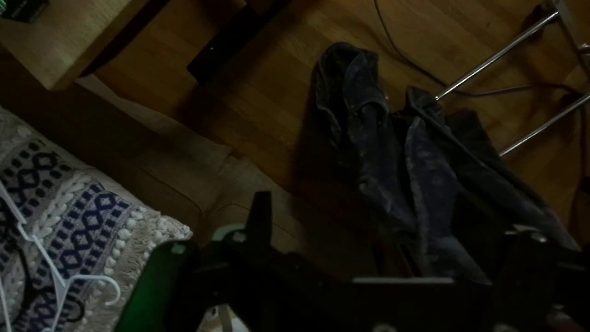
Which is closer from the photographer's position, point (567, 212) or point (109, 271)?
point (109, 271)

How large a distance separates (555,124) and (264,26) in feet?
3.25

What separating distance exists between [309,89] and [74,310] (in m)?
0.84

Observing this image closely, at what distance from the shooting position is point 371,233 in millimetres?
1209

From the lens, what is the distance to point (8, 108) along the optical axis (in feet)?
2.08

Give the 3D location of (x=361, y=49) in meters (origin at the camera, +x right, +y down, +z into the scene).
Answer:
(0.196, -0.364, 1.042)

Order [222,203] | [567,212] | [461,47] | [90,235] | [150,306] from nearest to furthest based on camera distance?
1. [150,306]
2. [90,235]
3. [222,203]
4. [461,47]
5. [567,212]

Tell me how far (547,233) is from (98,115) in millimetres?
874

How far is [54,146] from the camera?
0.63 metres

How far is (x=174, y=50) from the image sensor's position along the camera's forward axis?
1.10 metres

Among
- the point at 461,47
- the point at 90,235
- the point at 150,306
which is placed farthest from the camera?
the point at 461,47

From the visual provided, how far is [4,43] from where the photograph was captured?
41.0 centimetres

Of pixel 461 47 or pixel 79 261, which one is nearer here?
pixel 79 261

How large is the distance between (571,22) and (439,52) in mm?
333

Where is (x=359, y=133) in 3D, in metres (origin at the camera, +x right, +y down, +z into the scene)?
(0.124, -0.067, 0.673)

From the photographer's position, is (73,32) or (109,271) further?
(109,271)

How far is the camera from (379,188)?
0.46m

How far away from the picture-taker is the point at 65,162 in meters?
0.61

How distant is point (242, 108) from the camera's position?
1.13 meters

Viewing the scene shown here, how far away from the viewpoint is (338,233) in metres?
1.02

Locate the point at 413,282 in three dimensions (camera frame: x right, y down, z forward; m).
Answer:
(0.033, 0.033, 0.097)

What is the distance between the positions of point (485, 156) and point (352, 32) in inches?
21.12

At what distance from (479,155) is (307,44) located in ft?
1.99
